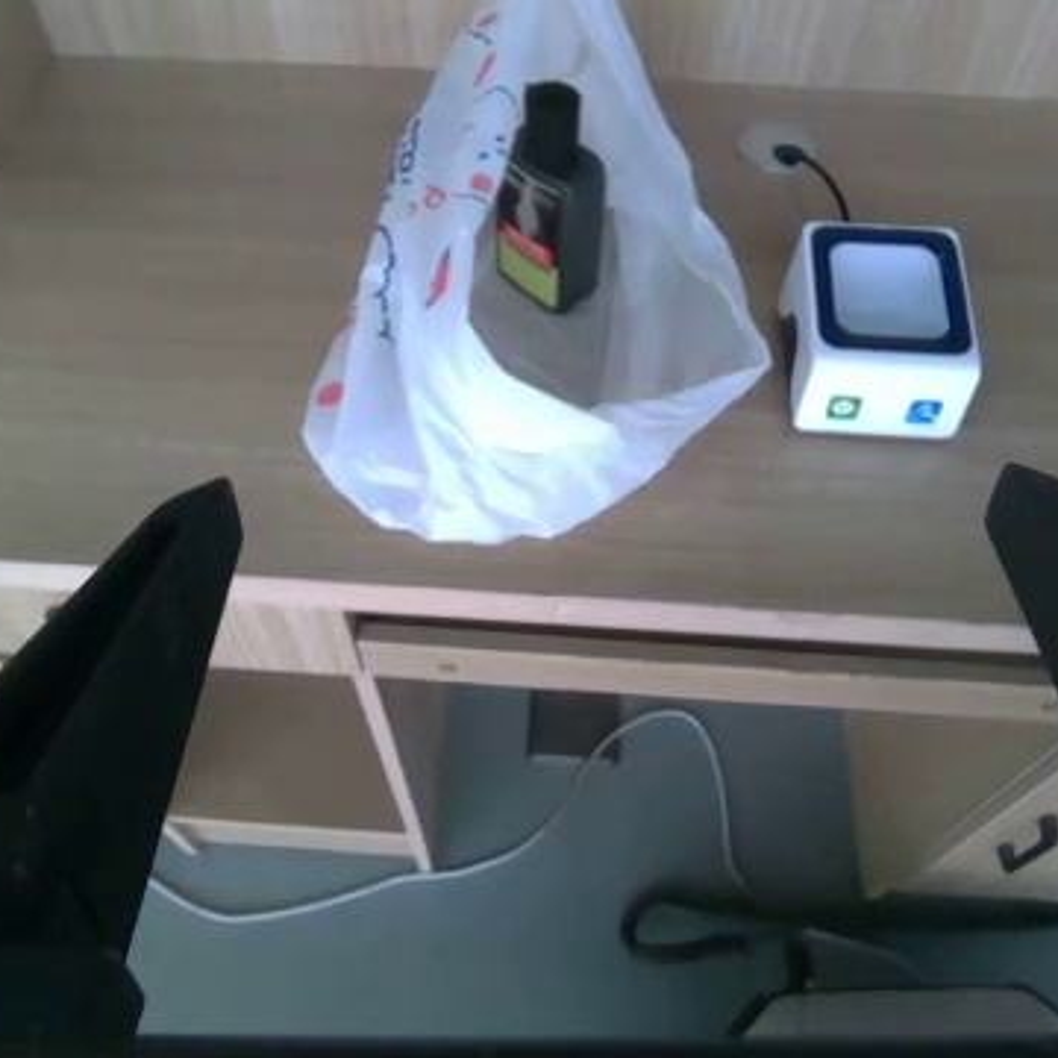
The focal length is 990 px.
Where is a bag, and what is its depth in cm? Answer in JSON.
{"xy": [498, 412], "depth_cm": 41.3}
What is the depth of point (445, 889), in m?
1.064
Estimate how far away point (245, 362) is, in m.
0.569
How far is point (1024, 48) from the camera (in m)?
0.684
